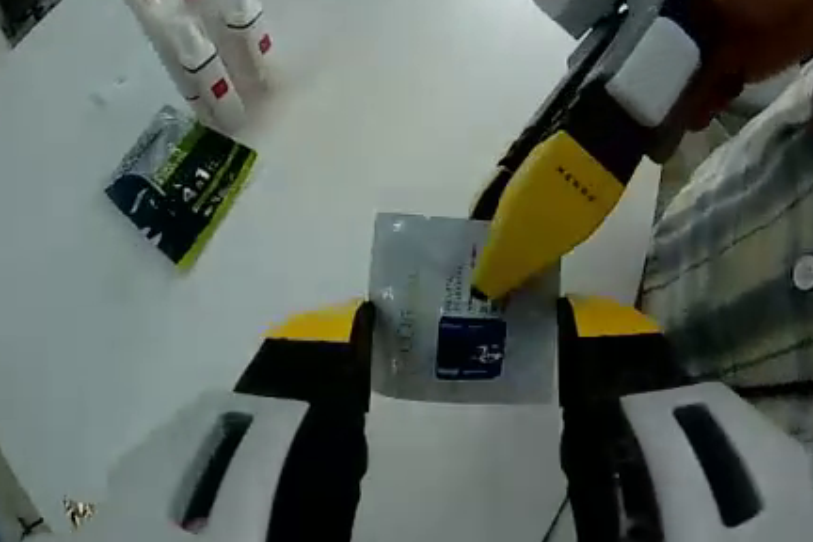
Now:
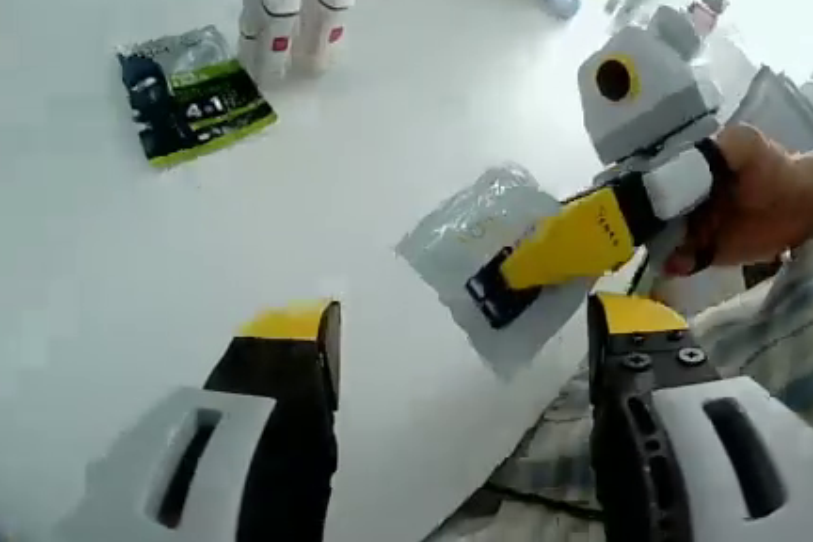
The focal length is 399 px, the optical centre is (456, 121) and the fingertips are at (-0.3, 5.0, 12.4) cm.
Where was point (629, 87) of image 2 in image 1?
out of view
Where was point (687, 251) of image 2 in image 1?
[713, 88]
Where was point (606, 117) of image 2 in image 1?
out of view
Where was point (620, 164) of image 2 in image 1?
[588, 40]
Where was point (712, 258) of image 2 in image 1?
[745, 79]
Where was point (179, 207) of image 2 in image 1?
[215, 294]
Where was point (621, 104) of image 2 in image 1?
out of view
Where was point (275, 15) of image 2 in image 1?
[198, 69]
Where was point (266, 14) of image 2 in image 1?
[190, 73]
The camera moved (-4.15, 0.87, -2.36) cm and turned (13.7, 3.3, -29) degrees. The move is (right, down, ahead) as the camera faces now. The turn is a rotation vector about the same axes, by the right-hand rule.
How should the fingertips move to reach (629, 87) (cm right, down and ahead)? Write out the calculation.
Match in image 1: out of view, so can't triangulate
Depth by eye ~ 19.9 cm
Right of the camera ~ 9.3 cm
Down from the camera ~ -1.8 cm
From the fingertips = (right, down, depth) - fingertips = (9.3, -1.8, 19.9) - (-0.3, 5.0, 12.4) = (9.6, -6.8, 7.5) cm
Between the fingers? no
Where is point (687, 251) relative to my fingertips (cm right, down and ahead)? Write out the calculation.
Match in image 1: (713, 88)
Lens distortion: too large to triangulate
Depth by eye ~ 18.5 cm
Right of the camera ~ 12.8 cm
Down from the camera ~ 7.2 cm
From the fingertips = (right, down, depth) - fingertips = (12.8, 7.2, 18.5) - (-0.3, 5.0, 12.4) = (13.1, 2.2, 6.1) cm
Between the fingers? no
